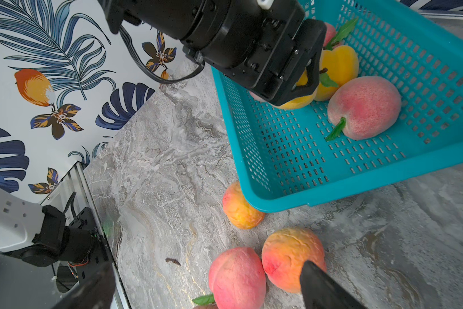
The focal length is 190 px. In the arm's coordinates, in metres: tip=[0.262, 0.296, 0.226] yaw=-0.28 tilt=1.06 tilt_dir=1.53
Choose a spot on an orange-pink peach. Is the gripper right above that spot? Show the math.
Orange-pink peach: pixel (237, 280)
Spot straight below the gripper: (263, 283)
Gap right in the picture ≈ -0.026 m
Gap up in the picture ≈ 0.002 m
Picture right, in the arm's axes = (cos(yaw), sin(yaw)) = (cos(-0.28), sin(-0.28)) = (0.961, -0.276)
Picture up, in the arm's axes = (-sin(yaw), cos(yaw)) = (0.276, 0.961)
Move = gap right × picture right + gap up × picture up = -0.026 × (0.961, -0.276) + 0.002 × (0.276, 0.961) = (-0.024, 0.009) m
New position = tip + move = (0.262, 0.296) + (-0.024, 0.009) = (0.238, 0.305) m
Length of the move = √((-0.024)² + 0.009²) = 0.026 m
Lined up (within 0.02 m)? 0.026 ≥ 0.02, so no
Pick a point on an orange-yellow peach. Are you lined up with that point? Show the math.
Orange-yellow peach: pixel (293, 245)
Spot straight below the gripper: (263, 283)
Gap right in the picture ≈ 0.041 m
Gap up in the picture ≈ 0.035 m
Picture right, in the arm's axes = (cos(yaw), sin(yaw)) = (cos(-0.28), sin(-0.28)) = (0.961, -0.276)
Picture up, in the arm's axes = (-sin(yaw), cos(yaw)) = (0.276, 0.961)
Move = gap right × picture right + gap up × picture up = 0.041 × (0.961, -0.276) + 0.035 × (0.276, 0.961) = (0.049, 0.022) m
New position = tip + move = (0.262, 0.296) + (0.049, 0.022) = (0.311, 0.318) m
Length of the move = √(0.049² + 0.022²) = 0.054 m
Lined up (within 0.02 m)? 0.054 ≥ 0.02, so no
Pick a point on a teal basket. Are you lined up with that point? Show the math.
Teal basket: pixel (295, 169)
Spot straight below the gripper: (263, 283)
Gap right in the picture ≈ 0.067 m
Gap up in the picture ≈ 0.155 m
Picture right, in the arm's axes = (cos(yaw), sin(yaw)) = (cos(-0.28), sin(-0.28)) = (0.961, -0.276)
Picture up, in the arm's axes = (-sin(yaw), cos(yaw)) = (0.276, 0.961)
Move = gap right × picture right + gap up × picture up = 0.067 × (0.961, -0.276) + 0.155 × (0.276, 0.961) = (0.107, 0.130) m
New position = tip + move = (0.262, 0.296) + (0.107, 0.130) = (0.369, 0.426) m
Length of the move = √(0.107² + 0.130²) = 0.168 m
Lined up (within 0.02 m)? 0.168 ≥ 0.02, so no
